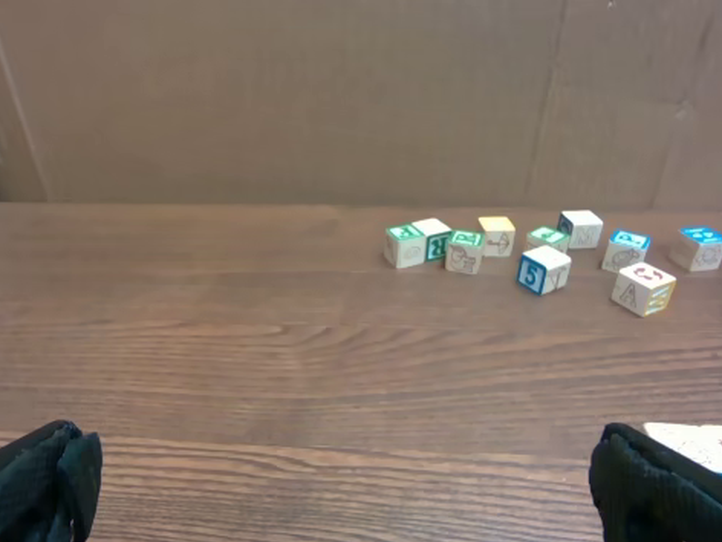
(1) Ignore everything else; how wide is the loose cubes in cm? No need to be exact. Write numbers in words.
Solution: four centimetres
